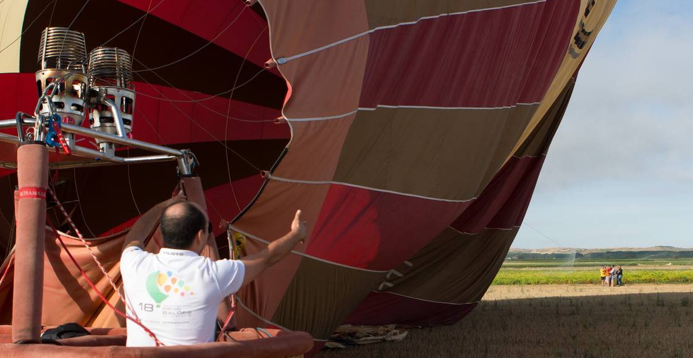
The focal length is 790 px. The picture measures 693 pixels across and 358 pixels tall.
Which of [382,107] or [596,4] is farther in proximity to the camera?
[596,4]

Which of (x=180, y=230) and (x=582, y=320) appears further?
(x=582, y=320)

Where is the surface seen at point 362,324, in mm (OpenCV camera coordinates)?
(169, 1535, 8288)

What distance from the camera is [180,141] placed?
312 inches

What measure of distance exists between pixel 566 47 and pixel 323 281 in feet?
11.0

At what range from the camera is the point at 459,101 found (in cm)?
547

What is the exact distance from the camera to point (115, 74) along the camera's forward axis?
4891 millimetres

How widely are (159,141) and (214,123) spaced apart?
24.3 inches

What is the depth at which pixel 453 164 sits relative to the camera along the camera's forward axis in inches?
220

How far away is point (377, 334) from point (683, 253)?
62002 millimetres

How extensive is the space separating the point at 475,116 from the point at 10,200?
367 centimetres

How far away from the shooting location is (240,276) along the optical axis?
2.81 m

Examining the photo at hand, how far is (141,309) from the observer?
278cm

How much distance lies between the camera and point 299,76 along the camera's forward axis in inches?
167

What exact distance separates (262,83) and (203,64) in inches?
24.7

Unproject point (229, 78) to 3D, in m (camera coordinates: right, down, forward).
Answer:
(-1.16, -1.00, 7.94)

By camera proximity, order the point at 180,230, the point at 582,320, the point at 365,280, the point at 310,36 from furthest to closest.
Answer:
the point at 582,320 → the point at 365,280 → the point at 310,36 → the point at 180,230

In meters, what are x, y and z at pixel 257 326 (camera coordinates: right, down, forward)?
(-0.51, 0.85, 4.57)

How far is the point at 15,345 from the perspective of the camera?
253cm

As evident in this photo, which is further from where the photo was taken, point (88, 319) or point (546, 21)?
point (546, 21)

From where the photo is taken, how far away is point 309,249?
4778 mm

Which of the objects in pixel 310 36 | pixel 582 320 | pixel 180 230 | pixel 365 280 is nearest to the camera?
pixel 180 230

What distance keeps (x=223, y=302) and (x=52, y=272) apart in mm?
1480
